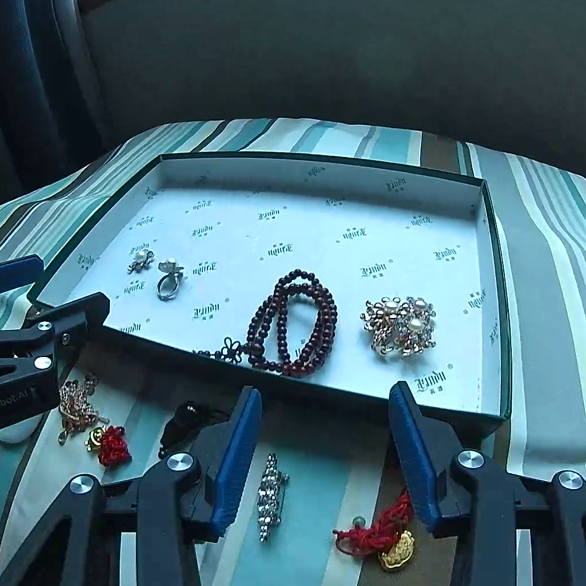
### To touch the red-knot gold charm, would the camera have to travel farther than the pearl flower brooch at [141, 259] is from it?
No

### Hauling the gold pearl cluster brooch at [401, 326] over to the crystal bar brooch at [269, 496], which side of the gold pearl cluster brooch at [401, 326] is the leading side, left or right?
Left

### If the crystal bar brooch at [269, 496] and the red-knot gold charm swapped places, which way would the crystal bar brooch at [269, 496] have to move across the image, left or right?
Left

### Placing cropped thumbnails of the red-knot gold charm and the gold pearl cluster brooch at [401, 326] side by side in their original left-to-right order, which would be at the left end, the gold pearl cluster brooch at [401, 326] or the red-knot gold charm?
The red-knot gold charm

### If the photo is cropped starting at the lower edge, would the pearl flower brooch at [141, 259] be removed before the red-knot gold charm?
No

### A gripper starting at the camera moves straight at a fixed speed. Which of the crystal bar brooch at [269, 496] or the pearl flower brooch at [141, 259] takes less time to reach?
The crystal bar brooch

